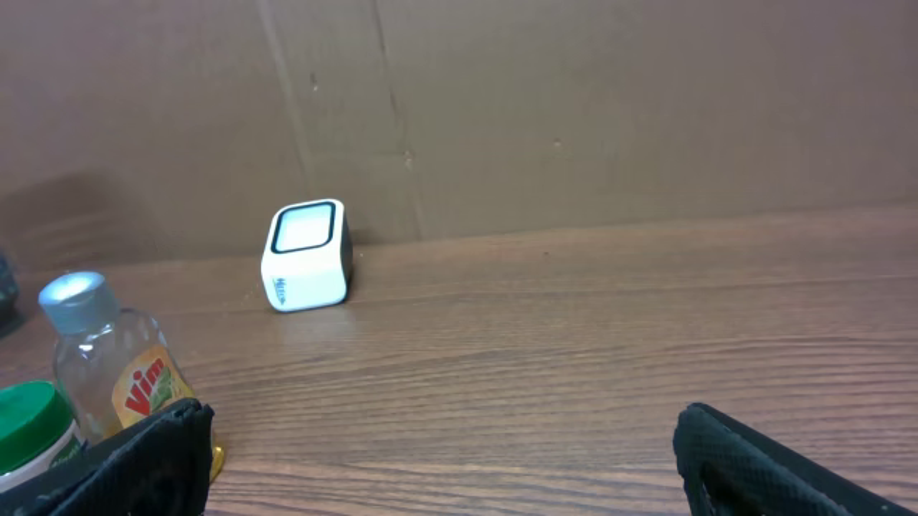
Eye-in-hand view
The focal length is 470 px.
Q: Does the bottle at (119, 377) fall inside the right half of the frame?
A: no
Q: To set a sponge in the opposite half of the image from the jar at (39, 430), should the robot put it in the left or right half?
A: right
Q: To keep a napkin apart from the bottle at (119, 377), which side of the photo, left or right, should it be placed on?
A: right
